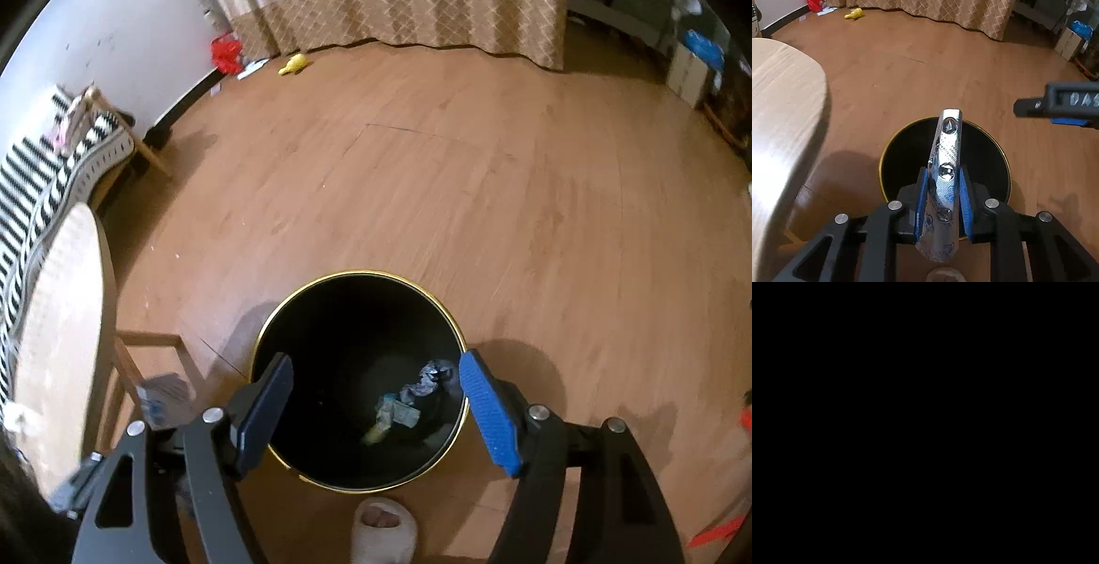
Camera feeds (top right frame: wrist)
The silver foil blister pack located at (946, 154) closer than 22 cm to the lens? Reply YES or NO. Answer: YES
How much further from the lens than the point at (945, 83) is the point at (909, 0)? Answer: 37.8 cm
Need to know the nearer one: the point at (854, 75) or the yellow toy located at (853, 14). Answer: The point at (854, 75)
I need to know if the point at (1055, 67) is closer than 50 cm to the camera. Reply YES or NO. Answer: NO
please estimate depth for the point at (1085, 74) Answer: 146.6 cm
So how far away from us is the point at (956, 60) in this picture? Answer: 96.3 cm
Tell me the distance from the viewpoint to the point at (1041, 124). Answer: 78.1 cm
